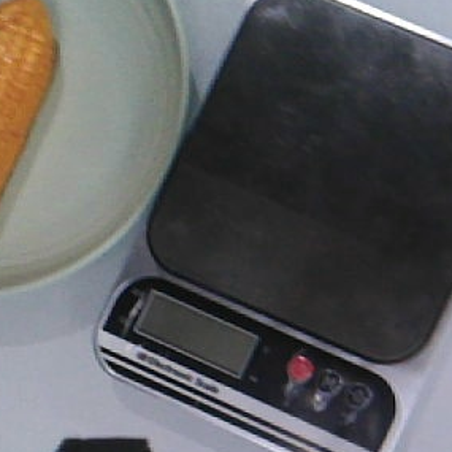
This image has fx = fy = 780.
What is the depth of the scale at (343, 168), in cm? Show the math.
Actual size: about 19.7 cm
Opposite edges: (228, 427), (411, 24)
Size in the image = sqrt((411 - 228)^2 + (427 - 24)^2) = 443 px
Depth = focal length * actual size / size in the image = 780 * 19.7 / 443 = 34.7 cm
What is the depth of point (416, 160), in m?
0.34
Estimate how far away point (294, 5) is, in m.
0.34
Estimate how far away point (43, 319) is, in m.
0.39
